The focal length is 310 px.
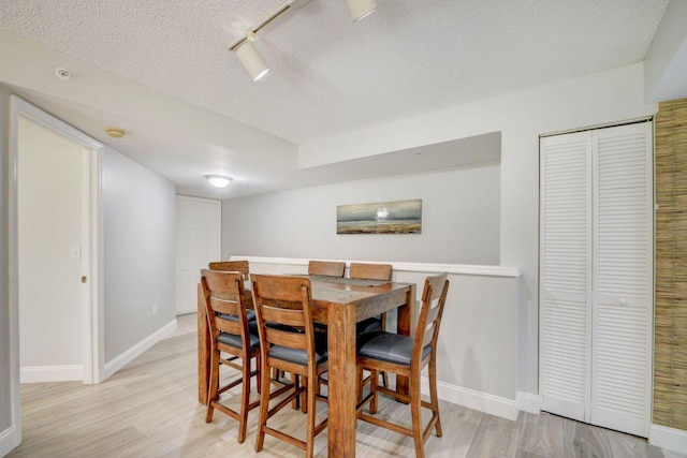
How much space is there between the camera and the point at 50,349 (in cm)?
272

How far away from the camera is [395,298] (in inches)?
82.4

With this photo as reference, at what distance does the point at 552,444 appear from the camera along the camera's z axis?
188cm

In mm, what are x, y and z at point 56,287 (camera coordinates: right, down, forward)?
(-2585, 531, 2750)

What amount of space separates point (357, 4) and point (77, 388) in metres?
3.48

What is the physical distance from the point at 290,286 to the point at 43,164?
2.78m

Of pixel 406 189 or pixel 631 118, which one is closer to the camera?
pixel 631 118

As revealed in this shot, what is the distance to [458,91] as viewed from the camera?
2361 millimetres

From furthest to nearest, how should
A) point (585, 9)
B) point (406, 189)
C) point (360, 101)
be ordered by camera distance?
1. point (406, 189)
2. point (360, 101)
3. point (585, 9)

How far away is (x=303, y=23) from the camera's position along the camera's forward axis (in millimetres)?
1646

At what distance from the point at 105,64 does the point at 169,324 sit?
3.30m

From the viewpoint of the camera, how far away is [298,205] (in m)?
4.77

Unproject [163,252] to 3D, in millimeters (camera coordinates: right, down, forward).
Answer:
(-2348, 308, 3990)

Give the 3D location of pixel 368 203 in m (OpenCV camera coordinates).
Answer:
(0.33, -0.34, 4.03)

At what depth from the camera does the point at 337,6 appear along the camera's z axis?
1.54 metres

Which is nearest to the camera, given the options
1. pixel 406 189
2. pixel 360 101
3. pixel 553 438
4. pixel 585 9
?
pixel 585 9

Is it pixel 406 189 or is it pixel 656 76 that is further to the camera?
pixel 406 189

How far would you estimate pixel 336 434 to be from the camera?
1596mm

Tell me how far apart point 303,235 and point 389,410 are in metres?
2.91

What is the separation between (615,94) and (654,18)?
0.52 m

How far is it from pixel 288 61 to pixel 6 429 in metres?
2.76

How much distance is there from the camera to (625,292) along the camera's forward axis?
202 cm

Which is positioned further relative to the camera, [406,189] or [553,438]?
[406,189]
